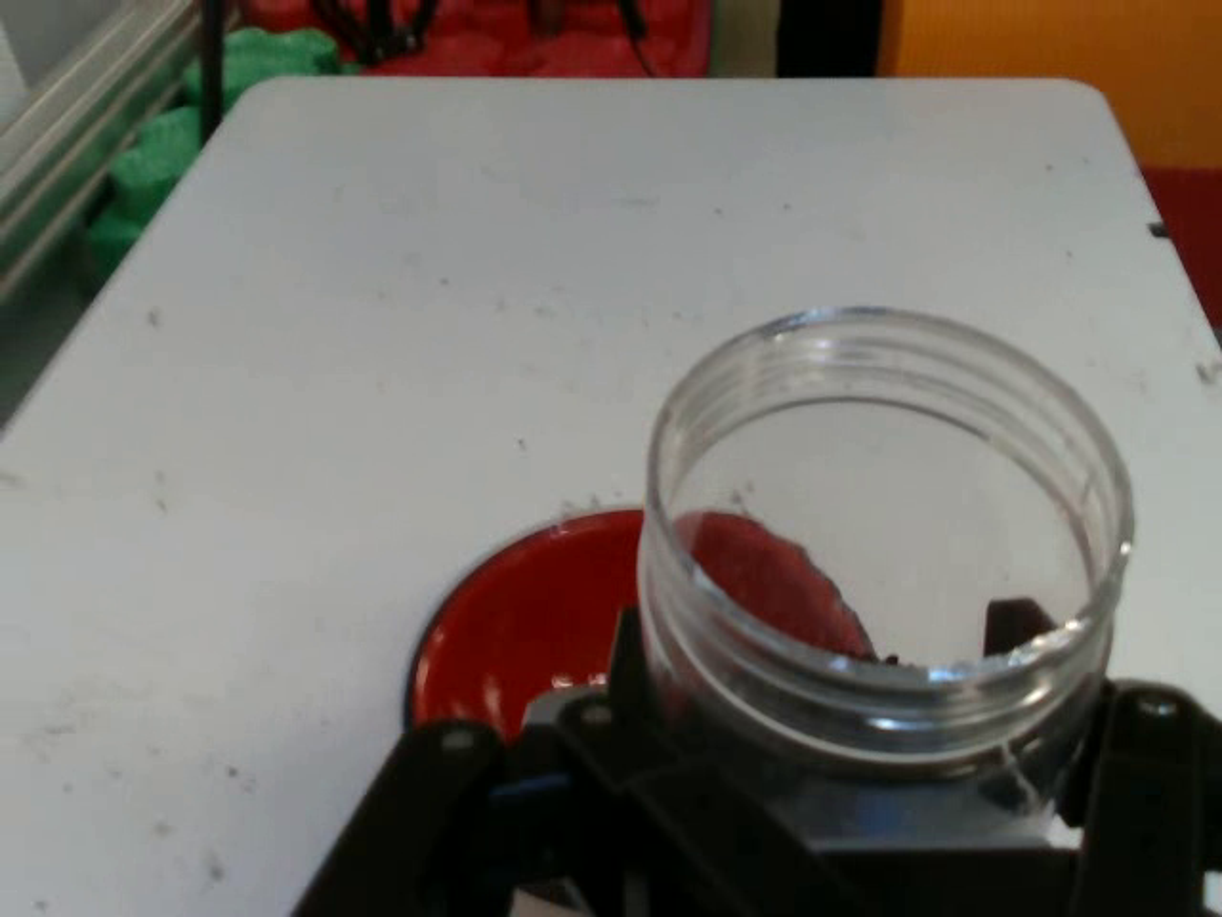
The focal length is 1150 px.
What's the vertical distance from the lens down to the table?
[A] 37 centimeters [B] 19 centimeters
[A]
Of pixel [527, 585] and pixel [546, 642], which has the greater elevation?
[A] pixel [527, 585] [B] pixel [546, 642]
[A]
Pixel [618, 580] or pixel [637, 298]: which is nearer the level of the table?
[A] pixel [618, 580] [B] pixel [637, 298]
[B]
